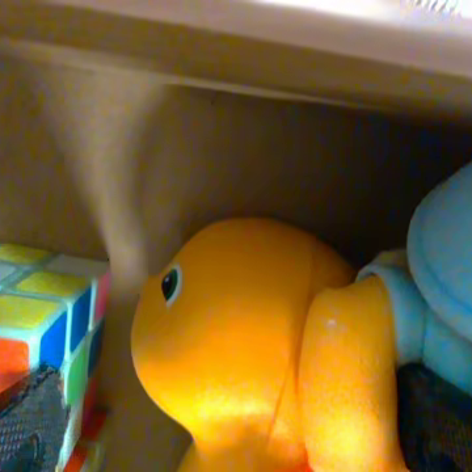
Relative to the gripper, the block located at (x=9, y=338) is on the left.
